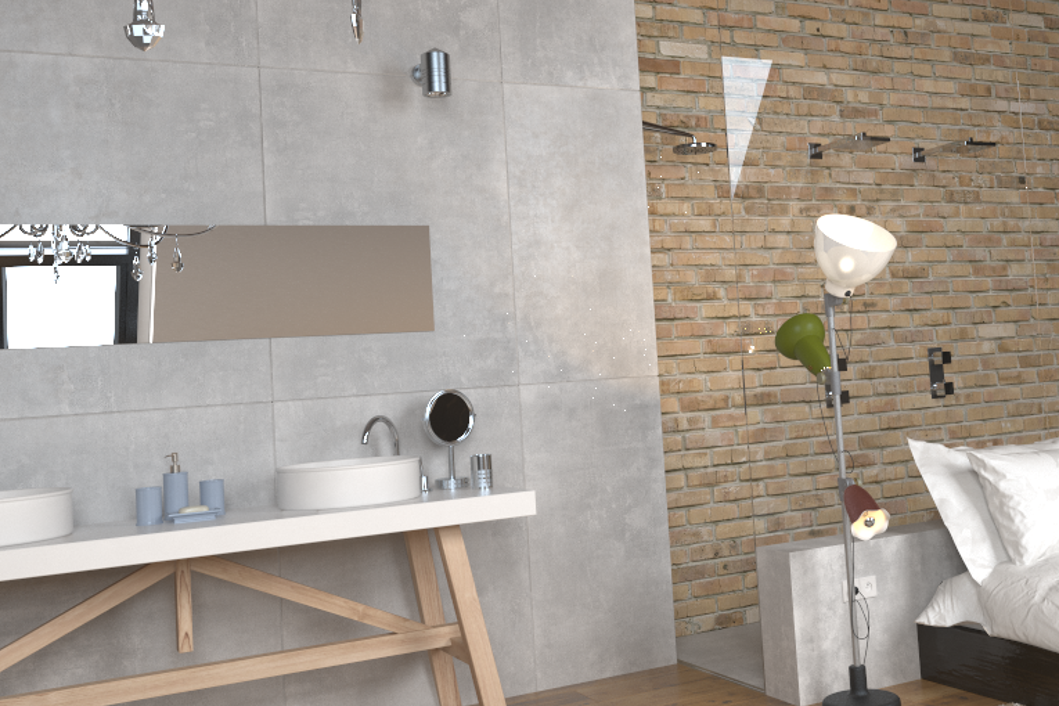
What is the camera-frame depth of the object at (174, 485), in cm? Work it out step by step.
Edges: (173, 452), (175, 514)
Actual span parallel to the image plane ≈ 19.1 cm
Span in pixels = sqrt((175 - 173)^2 + (514 - 452)^2) = 62 px
Focal length ≈ 1230 px
Distance from the camera = focal length * actual span / span in pixels = 1230 * 19.1 / 62 = 378.9 cm
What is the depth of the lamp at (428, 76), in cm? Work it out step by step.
Edges: (432, 48), (432, 97)
Actual span parallel to the image plane ≈ 17.3 cm
Span in pixels = 97 - 48 = 49 px
Distance from the camera = focal length * actual span / span in pixels = 1230 * 17.3 / 49 = 434.3 cm
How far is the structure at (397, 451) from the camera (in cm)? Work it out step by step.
Edges: (364, 427), (429, 484)
Actual span parallel to the image plane ≈ 29.1 cm
Span in pixels = sqrt((429 - 364)^2 + (484 - 427)^2) = 86 px
Distance from the camera = focal length * actual span / span in pixels = 1230 * 29.1 / 86 = 416.2 cm
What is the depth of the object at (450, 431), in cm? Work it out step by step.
Edges: (455, 389), (441, 489)
Actual span parallel to the image plane ≈ 34.8 cm
Span in pixels = sqrt((455 - 441)^2 + (489 - 389)^2) = 101 px
Distance from the camera = focal length * actual span / span in pixels = 1230 * 34.8 / 101 = 423.8 cm
